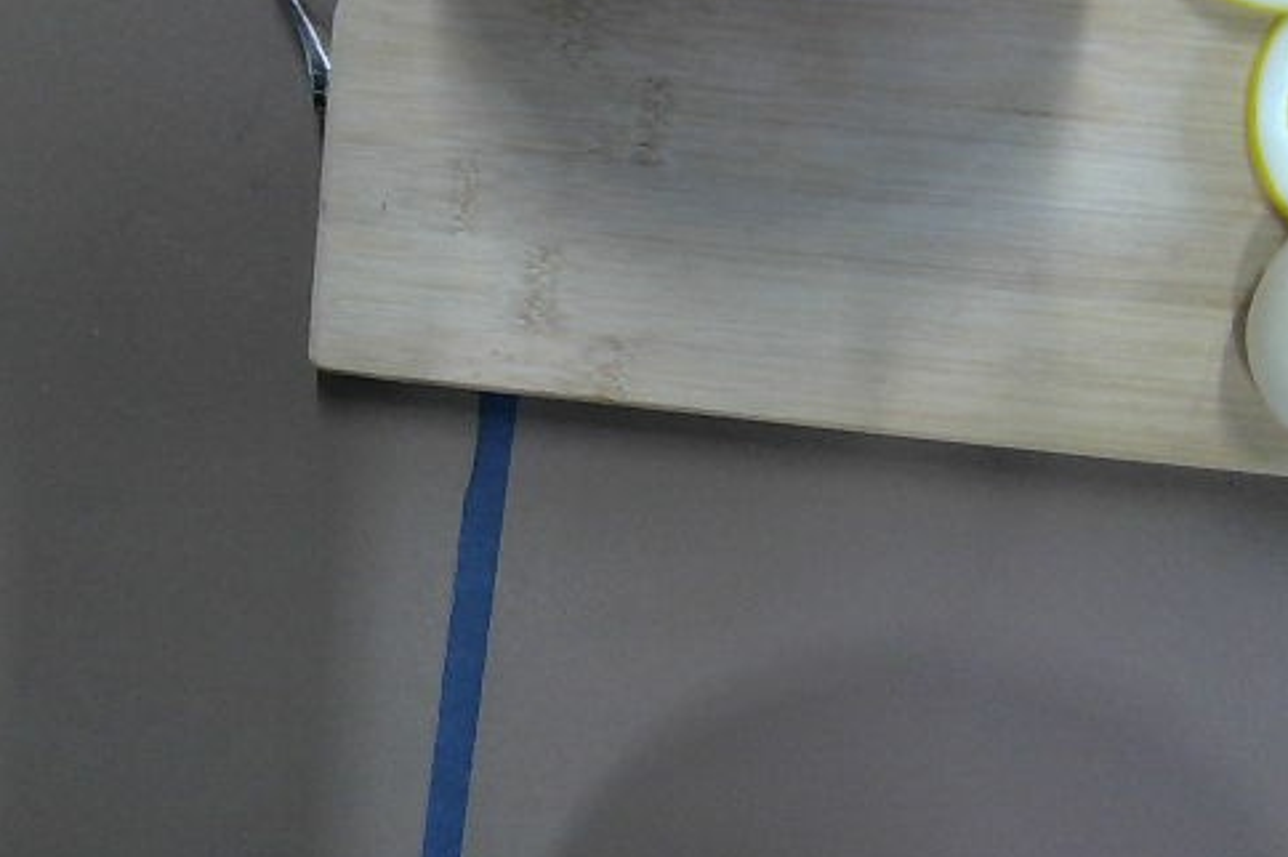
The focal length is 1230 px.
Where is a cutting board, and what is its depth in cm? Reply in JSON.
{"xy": [637, 174], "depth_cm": 27.2}
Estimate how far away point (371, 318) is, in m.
0.279
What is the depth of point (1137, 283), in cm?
27.1
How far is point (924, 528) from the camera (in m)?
0.292
